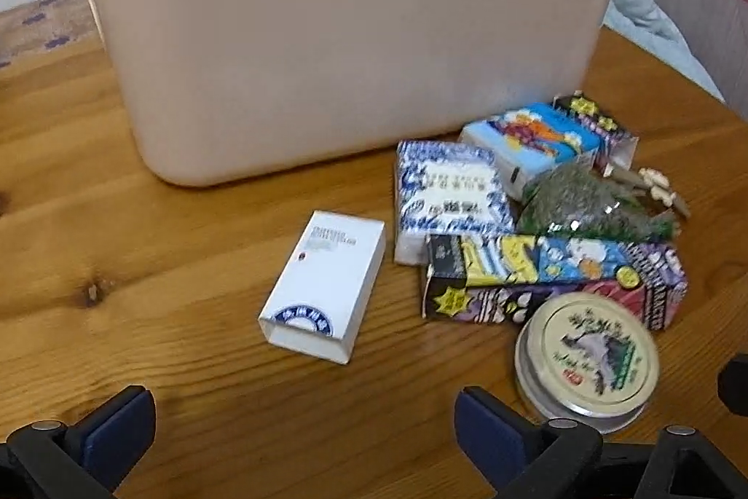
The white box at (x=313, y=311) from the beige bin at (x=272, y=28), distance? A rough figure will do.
11 centimetres
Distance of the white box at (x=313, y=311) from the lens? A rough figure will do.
19 centimetres
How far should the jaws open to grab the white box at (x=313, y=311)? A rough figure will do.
3 centimetres
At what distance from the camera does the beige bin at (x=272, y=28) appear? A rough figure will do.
20 centimetres
